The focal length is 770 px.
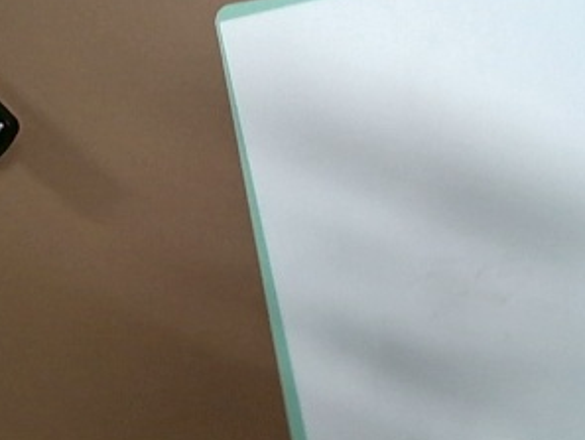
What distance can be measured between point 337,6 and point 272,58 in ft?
0.15

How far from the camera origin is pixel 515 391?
443 millimetres

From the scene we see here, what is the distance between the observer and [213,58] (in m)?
0.45

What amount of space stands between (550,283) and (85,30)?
30.8cm

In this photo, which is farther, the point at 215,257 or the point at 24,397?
the point at 24,397

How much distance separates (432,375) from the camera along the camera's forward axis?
0.45m

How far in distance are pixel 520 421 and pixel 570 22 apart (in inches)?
8.96

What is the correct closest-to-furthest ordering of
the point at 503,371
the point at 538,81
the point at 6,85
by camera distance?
the point at 538,81, the point at 503,371, the point at 6,85

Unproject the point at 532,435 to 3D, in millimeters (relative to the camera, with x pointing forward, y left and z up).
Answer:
(446, -144, -129)

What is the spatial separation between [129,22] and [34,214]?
0.14 m

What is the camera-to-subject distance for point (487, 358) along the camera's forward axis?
44.4cm

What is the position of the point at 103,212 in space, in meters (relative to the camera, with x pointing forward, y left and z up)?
(0.481, 0.118, 0.005)

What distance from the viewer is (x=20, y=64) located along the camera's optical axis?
0.47 metres

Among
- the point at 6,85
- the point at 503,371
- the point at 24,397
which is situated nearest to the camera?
the point at 503,371

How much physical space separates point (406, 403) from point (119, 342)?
190 millimetres

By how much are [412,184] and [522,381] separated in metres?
0.13

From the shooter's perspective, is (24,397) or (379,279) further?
(24,397)

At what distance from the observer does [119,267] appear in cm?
48.6

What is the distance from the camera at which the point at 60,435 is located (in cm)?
52.2

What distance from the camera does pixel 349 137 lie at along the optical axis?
43.7 centimetres

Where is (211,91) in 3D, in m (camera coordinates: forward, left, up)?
(0.451, 0.047, 0.074)

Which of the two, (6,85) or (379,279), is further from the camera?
(6,85)

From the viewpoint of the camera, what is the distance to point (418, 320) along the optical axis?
0.45 m
